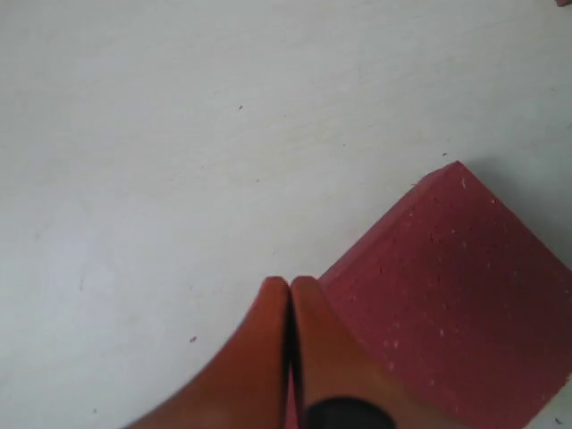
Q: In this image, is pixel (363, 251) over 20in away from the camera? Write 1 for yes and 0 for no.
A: 0
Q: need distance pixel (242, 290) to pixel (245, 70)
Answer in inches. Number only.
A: 5.7
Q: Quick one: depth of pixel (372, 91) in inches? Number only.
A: 11.5
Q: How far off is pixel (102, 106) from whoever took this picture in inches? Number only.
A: 11.4
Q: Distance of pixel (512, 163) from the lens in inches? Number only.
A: 11.4
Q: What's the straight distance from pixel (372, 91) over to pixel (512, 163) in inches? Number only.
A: 4.0
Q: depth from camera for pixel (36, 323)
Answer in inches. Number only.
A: 10.8
